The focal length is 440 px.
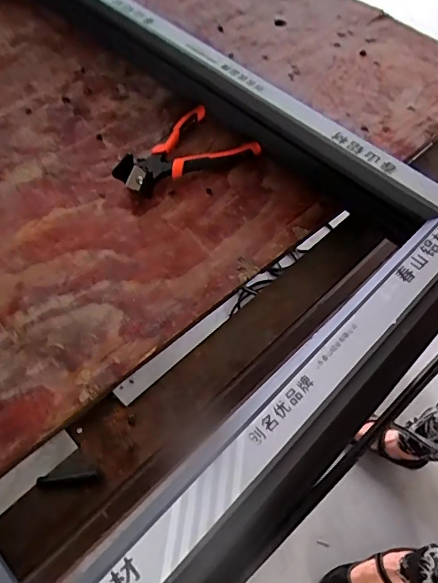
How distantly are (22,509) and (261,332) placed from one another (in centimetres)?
25.0

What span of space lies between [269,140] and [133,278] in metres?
0.28

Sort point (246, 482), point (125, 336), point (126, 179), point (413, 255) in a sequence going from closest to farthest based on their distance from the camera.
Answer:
point (246, 482) → point (413, 255) → point (125, 336) → point (126, 179)

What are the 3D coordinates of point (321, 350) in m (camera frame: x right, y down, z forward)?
(0.074, 0.043, 0.321)

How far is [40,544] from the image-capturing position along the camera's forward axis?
1.105ft

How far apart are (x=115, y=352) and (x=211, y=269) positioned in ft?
0.41

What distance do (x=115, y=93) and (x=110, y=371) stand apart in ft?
1.33

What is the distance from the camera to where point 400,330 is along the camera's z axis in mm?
339

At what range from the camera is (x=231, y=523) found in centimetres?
26.4

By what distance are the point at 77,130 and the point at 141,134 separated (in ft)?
0.26

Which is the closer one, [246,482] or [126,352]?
[246,482]

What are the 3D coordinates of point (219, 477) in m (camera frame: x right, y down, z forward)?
(0.001, 0.116, 0.275)

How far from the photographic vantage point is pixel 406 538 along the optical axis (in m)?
1.03

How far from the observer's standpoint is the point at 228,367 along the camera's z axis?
0.41m

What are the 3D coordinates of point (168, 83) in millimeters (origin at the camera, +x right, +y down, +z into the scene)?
(-68, -281, 598)

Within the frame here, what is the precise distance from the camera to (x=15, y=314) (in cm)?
41.6

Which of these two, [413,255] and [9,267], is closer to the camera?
[413,255]

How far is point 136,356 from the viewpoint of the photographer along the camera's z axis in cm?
39.5

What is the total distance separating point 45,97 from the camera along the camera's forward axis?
578mm

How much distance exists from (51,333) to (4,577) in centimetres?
20.3

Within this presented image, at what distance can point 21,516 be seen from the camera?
1.130ft

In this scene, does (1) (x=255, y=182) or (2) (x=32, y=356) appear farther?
(1) (x=255, y=182)

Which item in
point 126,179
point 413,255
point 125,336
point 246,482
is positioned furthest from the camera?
point 126,179
